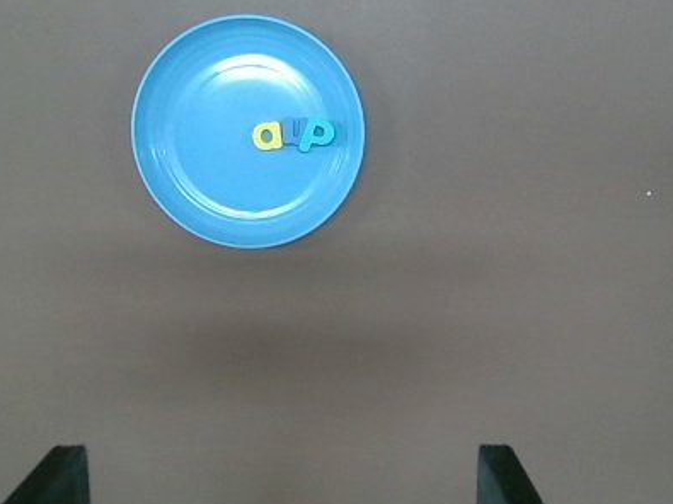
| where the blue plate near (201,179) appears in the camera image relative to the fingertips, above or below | above |
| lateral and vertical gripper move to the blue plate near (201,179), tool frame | 10.1 cm left and 5.2 cm up |
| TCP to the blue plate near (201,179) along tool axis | 42.3 cm |
